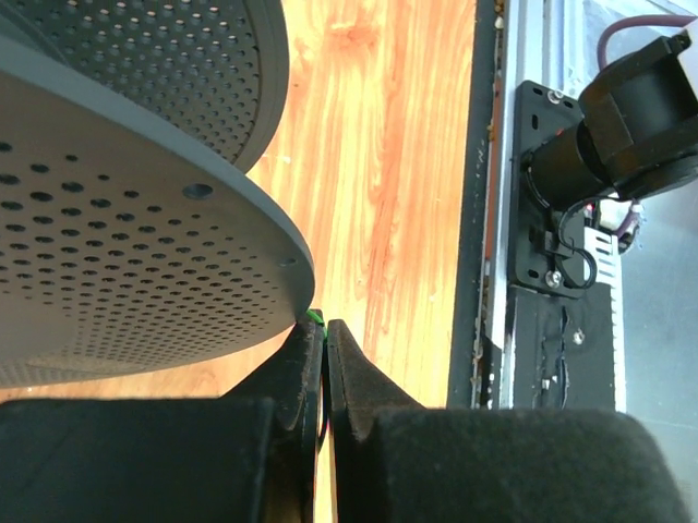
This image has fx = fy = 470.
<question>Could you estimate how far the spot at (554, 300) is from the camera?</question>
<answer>The spot at (554, 300) sits 39.2 centimeters from the camera.</answer>
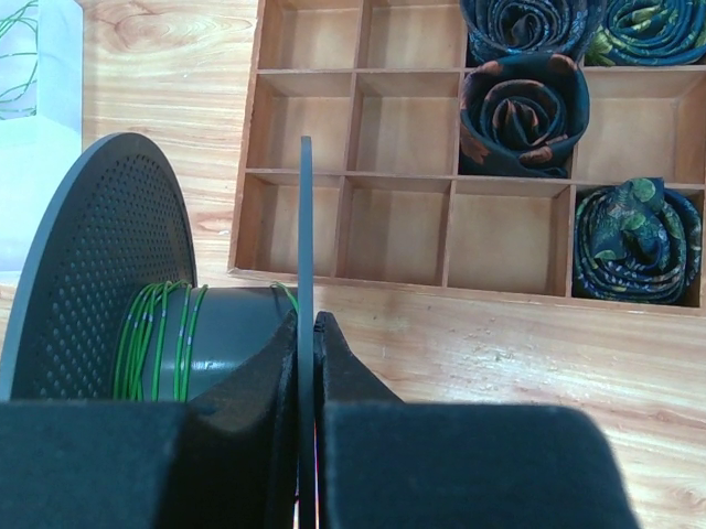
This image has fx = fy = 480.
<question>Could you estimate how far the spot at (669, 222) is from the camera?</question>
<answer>The spot at (669, 222) sits 31.9 centimeters from the camera.</answer>
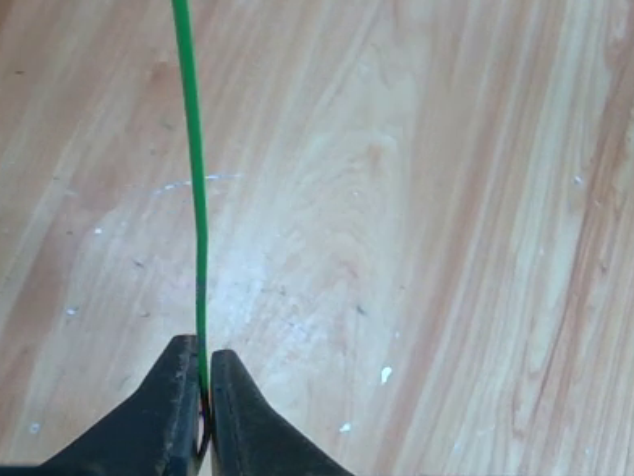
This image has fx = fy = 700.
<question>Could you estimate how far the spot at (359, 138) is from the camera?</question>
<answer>The spot at (359, 138) sits 28.6 centimeters from the camera.</answer>
